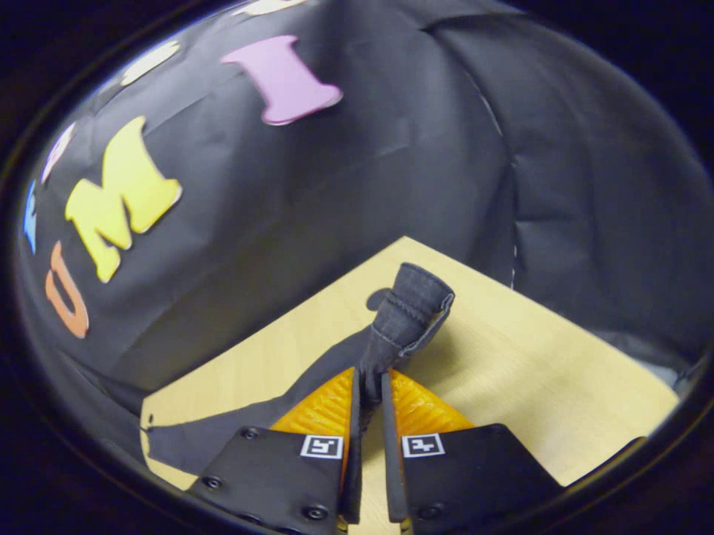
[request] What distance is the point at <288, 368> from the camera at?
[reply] Roughly 13 inches.
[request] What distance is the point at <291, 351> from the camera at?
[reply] Roughly 15 inches.
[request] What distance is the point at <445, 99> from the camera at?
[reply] Roughly 16 inches.
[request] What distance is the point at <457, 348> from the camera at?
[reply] Roughly 9 inches.
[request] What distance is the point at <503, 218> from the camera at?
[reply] Roughly 24 inches.
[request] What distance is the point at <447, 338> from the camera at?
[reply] Roughly 10 inches.
